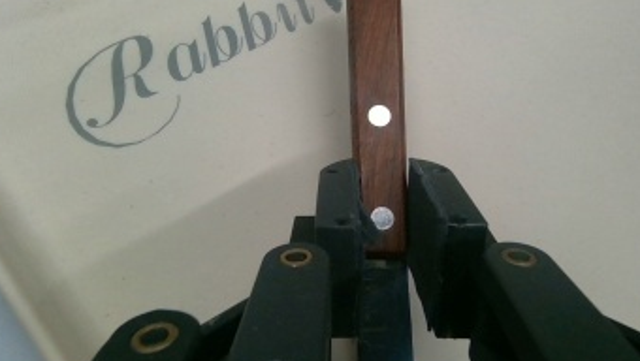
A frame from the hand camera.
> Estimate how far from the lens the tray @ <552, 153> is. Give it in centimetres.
Approximately 15.1cm
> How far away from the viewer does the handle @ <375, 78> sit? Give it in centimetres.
Approximately 9.4cm
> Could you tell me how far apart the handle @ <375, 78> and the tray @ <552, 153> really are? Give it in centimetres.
Approximately 9.6cm
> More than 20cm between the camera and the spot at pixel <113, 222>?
No
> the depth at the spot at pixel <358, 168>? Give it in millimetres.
Approximately 95mm
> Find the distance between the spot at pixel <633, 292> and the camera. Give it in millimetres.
Approximately 139mm
